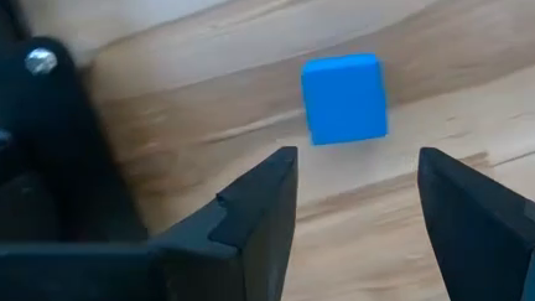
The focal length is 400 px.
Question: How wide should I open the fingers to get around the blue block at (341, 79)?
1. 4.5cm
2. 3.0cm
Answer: 2. 3.0cm

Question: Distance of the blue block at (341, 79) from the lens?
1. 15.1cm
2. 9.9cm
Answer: 1. 15.1cm

